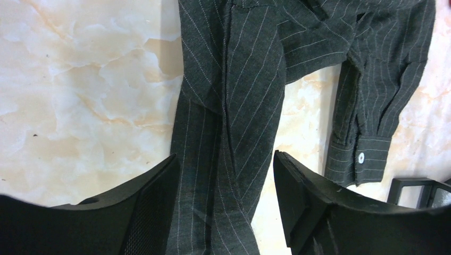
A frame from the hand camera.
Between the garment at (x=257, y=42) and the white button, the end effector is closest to the garment.
